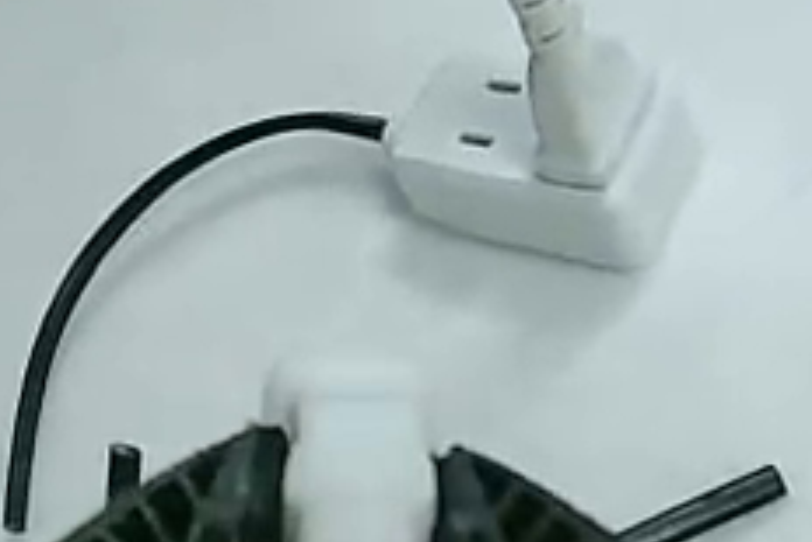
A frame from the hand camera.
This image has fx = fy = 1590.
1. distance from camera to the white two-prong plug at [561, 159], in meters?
0.253 m
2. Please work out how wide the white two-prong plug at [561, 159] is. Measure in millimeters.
50 mm
